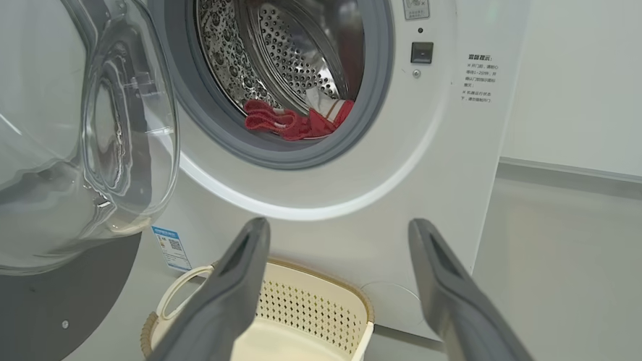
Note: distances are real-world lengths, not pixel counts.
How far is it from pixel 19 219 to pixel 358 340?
42.2 cm

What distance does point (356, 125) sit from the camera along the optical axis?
40.4cm

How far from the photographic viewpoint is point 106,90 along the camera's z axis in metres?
0.266

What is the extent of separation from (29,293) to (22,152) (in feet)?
0.407

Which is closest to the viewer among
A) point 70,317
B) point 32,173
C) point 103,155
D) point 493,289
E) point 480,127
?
point 32,173

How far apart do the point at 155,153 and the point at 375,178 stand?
0.241 m

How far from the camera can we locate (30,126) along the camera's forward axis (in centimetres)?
19.8

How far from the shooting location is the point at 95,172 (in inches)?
9.34

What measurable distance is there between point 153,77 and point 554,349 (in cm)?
65.5

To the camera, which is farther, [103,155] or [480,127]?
[480,127]

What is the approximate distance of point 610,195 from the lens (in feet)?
2.840

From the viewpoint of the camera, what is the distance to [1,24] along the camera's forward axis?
19.6cm

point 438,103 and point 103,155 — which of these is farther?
point 438,103

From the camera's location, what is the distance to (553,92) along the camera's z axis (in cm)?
80.4

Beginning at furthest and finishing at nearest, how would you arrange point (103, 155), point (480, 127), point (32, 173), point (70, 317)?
1. point (480, 127)
2. point (70, 317)
3. point (103, 155)
4. point (32, 173)

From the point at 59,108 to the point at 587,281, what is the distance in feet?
2.676

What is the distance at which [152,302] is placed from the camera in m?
0.642

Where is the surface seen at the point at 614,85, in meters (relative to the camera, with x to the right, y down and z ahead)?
(0.627, -0.203, 0.749)

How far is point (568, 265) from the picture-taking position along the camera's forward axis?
68.1cm

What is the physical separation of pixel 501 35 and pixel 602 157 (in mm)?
749

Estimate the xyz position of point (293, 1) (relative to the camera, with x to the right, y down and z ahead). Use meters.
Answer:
(-0.053, -0.346, 0.700)

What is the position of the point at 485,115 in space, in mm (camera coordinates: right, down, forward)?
(154, -61, 337)

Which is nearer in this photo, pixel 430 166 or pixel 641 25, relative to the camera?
pixel 430 166
